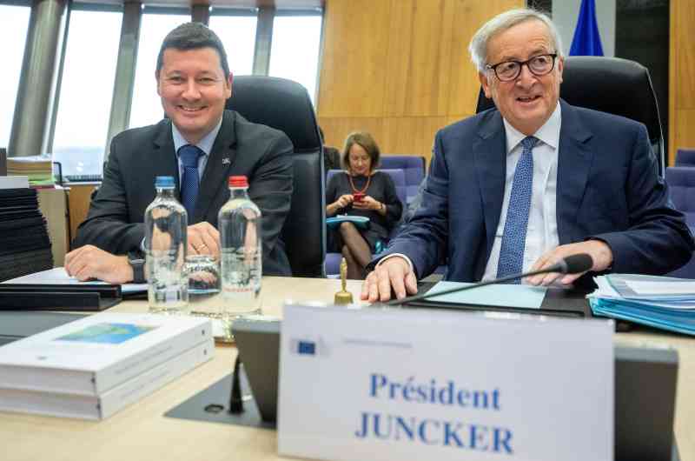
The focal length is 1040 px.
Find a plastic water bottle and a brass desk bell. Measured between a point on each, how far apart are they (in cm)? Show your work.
Plastic water bottle: pixel (240, 254), depth ~ 179.2 cm
Brass desk bell: pixel (343, 292), depth ~ 162.5 cm
Difference in the image plane ~ 18.7 cm
Depth difference = 179.2 - 162.5 = 16.7 cm
Straight-line distance = sqrt(difference in the image plane**2 + depth difference**2) = sqrt(18.7**2 + 16.7**2) = 25.1 cm
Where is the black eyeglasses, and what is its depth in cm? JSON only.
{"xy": [516, 66], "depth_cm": 222.4}
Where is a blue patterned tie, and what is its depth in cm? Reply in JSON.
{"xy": [518, 214], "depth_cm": 222.2}
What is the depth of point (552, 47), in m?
2.213
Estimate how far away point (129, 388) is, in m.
1.369
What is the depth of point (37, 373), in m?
1.339
